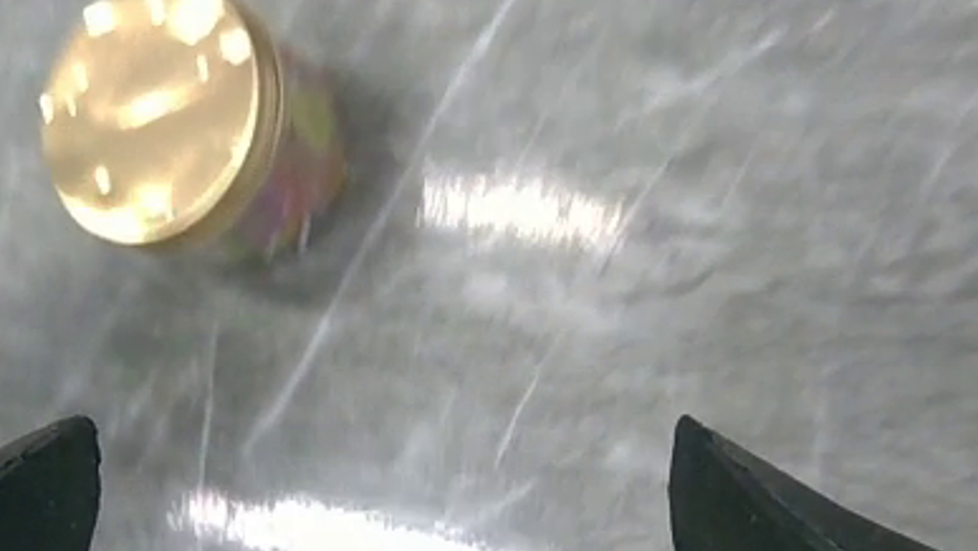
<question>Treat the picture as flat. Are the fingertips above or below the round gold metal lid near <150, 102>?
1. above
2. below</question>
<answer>2</answer>
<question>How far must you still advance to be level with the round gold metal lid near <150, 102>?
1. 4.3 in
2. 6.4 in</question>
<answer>2</answer>
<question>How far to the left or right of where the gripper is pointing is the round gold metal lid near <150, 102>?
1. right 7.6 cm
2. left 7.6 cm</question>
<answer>2</answer>
